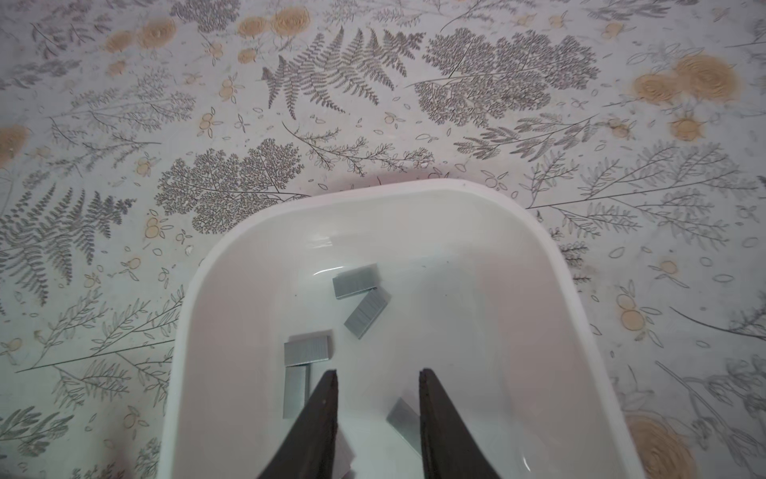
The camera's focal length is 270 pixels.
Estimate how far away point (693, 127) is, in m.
0.198
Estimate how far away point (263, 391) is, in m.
0.151
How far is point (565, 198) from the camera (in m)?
0.188
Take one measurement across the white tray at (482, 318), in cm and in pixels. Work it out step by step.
Actual size ≈ 16.2 cm
Edges: (178, 329), (589, 329)
Apparent size = 589 − 178 = 411 px
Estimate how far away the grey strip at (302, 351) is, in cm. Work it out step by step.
Actual size ≈ 2.7 cm
Edges: (284, 355), (328, 347)
Apparent size = √((328 − 284)² + (355 − 347)²) = 45 px
Depth = focal length × actual size / apparent size = 270 × 2.7 / 45 = 16.2 cm
